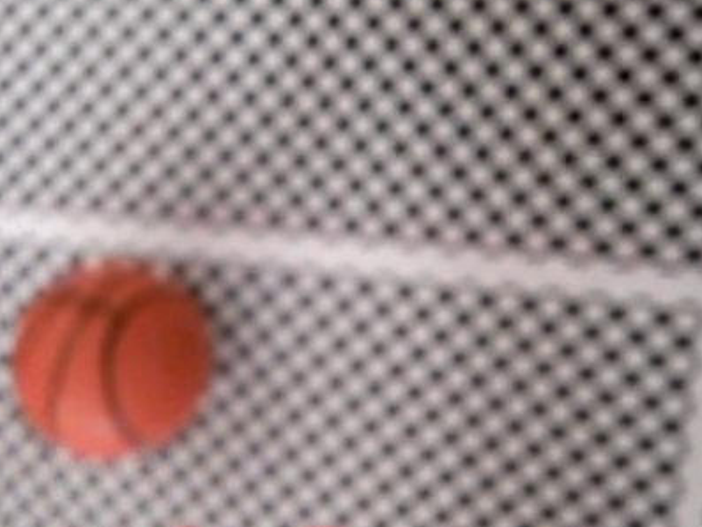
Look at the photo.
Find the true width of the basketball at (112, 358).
5.2 centimetres
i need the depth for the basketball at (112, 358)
15.9 centimetres
